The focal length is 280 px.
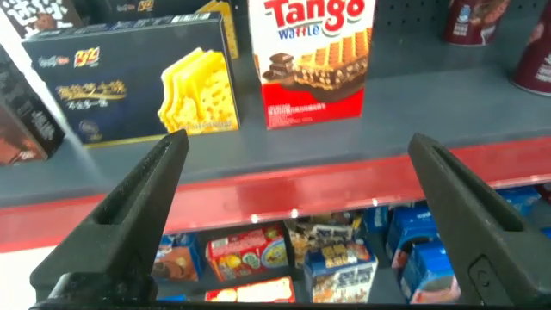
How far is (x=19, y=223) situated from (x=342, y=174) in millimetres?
276

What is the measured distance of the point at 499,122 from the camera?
10.52 inches

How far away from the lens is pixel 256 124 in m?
0.294

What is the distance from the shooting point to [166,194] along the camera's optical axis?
0.103 m

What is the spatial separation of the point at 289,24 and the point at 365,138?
0.121 metres

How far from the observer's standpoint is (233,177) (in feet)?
0.788

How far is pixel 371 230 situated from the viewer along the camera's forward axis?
2.149ft

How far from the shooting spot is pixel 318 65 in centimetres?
24.8

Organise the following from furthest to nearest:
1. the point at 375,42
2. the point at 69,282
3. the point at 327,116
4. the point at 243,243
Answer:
the point at 243,243
the point at 375,42
the point at 327,116
the point at 69,282

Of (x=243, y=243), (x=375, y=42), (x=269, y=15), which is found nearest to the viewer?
(x=269, y=15)

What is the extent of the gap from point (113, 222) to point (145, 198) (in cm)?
1.1

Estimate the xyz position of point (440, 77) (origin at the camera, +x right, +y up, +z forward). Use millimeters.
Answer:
(199, 98, 343)

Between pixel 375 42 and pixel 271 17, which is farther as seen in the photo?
pixel 375 42

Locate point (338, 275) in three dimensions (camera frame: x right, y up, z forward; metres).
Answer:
(0.099, -0.186, 0.450)

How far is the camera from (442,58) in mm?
384

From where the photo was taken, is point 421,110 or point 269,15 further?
point 421,110

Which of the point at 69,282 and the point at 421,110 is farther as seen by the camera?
the point at 421,110

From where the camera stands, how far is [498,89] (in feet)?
1.026

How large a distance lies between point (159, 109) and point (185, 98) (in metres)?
0.029

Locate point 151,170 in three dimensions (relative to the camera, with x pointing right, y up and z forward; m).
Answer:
(-0.044, -0.004, 0.099)

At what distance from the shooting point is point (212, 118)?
277 millimetres

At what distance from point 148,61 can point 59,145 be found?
0.508ft

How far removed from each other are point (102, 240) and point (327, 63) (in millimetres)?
223
